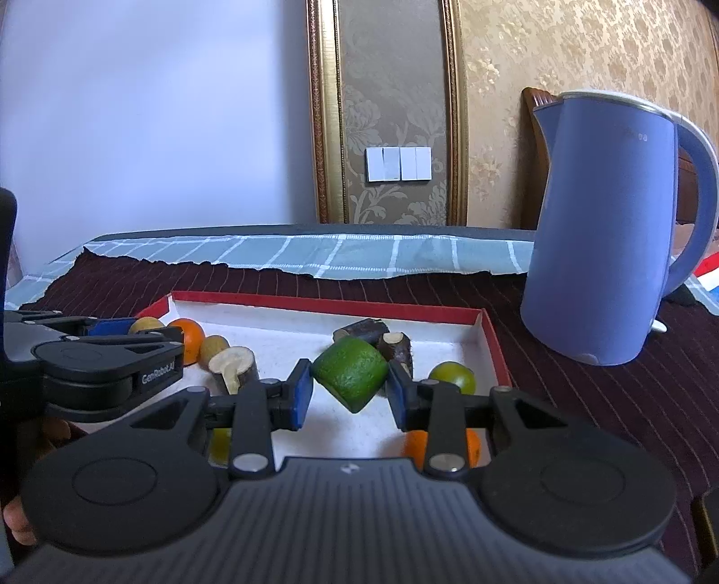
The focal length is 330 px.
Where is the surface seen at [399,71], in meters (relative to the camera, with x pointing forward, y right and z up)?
(0.725, 0.124, 0.548)

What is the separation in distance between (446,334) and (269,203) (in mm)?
767

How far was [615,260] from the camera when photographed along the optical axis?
0.669 ft

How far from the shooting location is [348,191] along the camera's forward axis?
83.8 centimetres

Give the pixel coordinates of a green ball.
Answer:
(452,378)

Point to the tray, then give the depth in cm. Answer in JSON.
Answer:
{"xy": [492, 342], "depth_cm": 23.2}

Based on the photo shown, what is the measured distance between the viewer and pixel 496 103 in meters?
0.81

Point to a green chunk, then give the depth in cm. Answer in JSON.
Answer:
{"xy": [351, 373], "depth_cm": 12.6}

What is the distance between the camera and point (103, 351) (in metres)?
0.11

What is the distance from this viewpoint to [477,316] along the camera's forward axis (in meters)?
0.27

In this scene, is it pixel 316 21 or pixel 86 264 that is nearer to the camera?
pixel 86 264

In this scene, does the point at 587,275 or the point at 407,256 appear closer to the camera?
the point at 587,275

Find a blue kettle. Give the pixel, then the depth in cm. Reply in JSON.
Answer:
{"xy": [602, 234], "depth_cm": 20.6}

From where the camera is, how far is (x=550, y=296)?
0.26 m

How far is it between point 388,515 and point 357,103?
0.86 meters

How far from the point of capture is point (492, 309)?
326 mm

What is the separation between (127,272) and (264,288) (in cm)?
28.0

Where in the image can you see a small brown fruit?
[215, 348]

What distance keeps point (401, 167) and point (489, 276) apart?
1.726ft

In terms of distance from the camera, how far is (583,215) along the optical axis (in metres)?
0.22

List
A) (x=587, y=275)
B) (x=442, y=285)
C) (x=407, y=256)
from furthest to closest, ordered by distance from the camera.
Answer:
(x=407, y=256)
(x=442, y=285)
(x=587, y=275)

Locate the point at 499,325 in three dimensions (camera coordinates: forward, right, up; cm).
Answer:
(30.3, 14.6, -3.8)
